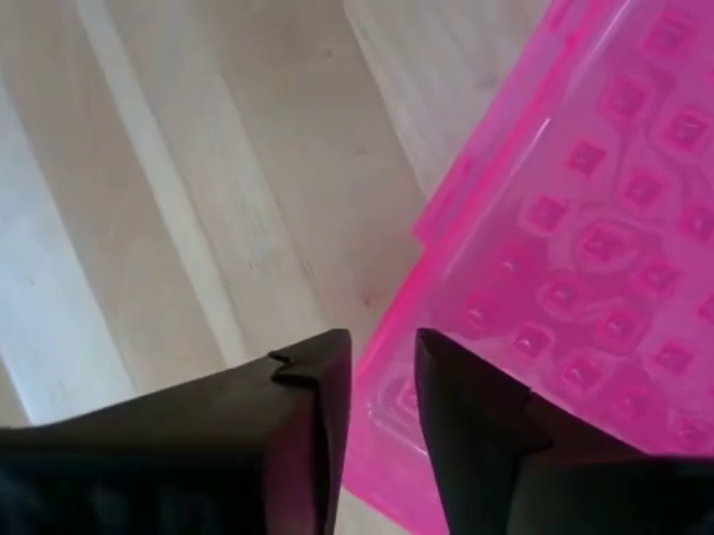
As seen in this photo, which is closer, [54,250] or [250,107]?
[250,107]

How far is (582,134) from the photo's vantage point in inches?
5.45

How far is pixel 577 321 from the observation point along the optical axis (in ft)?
0.476

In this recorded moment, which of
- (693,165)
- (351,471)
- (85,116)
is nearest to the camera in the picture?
(693,165)

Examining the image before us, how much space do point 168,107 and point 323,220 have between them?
7.3cm

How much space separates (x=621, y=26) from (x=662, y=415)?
110mm

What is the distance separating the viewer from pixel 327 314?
0.169 meters

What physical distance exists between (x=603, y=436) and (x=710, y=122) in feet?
0.355

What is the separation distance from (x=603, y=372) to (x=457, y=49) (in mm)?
106

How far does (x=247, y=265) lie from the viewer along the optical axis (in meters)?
0.174

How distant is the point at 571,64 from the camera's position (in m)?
0.139

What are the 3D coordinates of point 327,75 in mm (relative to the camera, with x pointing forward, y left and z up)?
(159, 10, 63)

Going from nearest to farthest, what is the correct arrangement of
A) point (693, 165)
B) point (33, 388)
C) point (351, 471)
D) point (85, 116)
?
point (693, 165)
point (351, 471)
point (85, 116)
point (33, 388)

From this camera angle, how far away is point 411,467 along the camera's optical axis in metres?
0.155

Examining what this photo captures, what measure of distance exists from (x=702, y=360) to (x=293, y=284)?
4.92 inches

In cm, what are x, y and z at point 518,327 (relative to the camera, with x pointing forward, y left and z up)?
(14.8, -4.8, -1.8)

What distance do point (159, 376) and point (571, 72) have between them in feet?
0.585

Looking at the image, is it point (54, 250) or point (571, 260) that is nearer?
point (571, 260)

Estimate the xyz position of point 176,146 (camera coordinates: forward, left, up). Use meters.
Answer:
(0.175, 0.067, 0.045)

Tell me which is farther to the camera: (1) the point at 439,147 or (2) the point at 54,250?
(2) the point at 54,250

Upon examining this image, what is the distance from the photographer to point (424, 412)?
0.095m

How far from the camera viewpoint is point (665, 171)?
13.6 cm

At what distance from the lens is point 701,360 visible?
0.141 metres
